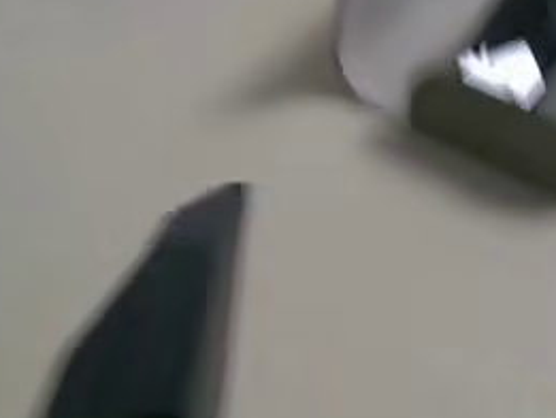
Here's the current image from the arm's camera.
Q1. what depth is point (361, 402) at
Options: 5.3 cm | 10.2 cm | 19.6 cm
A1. 19.6 cm

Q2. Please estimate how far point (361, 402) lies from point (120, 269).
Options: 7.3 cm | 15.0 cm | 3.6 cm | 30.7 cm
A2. 7.3 cm

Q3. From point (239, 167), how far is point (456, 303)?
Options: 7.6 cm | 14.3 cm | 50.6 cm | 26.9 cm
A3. 7.6 cm

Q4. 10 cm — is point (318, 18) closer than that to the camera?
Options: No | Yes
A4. No

